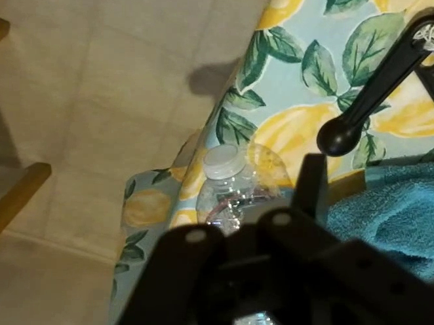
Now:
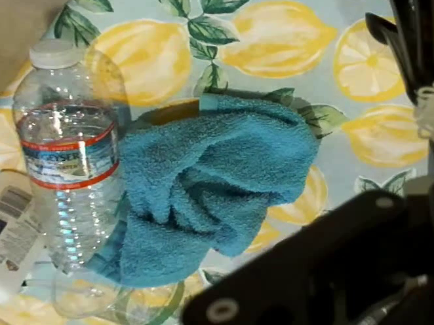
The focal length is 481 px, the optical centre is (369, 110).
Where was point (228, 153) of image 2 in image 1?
[400, 224]
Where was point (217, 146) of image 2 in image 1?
[389, 219]
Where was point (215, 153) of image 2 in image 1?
[388, 227]
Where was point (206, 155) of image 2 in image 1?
[380, 231]
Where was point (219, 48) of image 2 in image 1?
[371, 117]
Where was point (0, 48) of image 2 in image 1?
[156, 116]
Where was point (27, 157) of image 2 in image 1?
hidden
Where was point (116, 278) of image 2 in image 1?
out of view
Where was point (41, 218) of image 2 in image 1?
hidden
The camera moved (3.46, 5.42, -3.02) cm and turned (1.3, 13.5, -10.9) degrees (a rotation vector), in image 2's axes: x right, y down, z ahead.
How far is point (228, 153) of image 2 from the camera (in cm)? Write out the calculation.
In image 1: (400, 224)
Lens distortion: small
With the camera's turn undone = (400, 224) rotated by (-1.3, -13.5, 10.9) degrees = (262, 231)
Shift in y = 231 − 153 = 78 px
Pixels from centre = 231 − 110 = 121 px
Depth = (focal length × move down − pixels from centre × move ahead) / shift = (481 × 5.42 − 121 × (-3.02)) / 78 = (2607.02 − (-365.42)) / 78 = 2972.44 / 78 = 38.1 cm
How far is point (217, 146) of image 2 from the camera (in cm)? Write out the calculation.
In image 1: (389, 219)
Lens distortion: small
With the camera's turn undone = (389, 219) rotated by (-1.3, -13.5, 10.9) degrees = (252, 224)
Shift in y = 224 − 146 = 78 px
Pixels from centre = 224 − 110 = 114 px
Depth = (focal length × move down − pixels from centre × move ahead) / shift = (481 × 5.42 − 114 × (-3.02)) / 78 = (2607.02 − (-344.28)) / 78 = 2951.3 / 78 = 37.8 cm
